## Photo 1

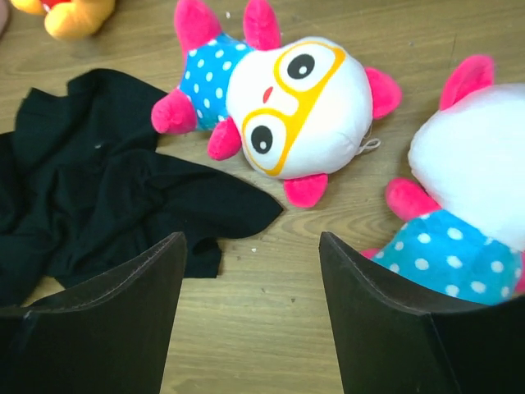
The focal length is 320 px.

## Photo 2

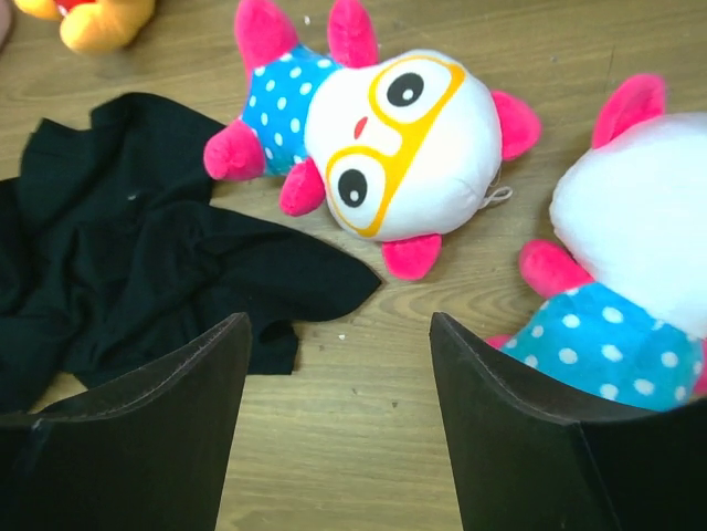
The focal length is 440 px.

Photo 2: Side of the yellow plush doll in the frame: left.
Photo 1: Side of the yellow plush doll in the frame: left.
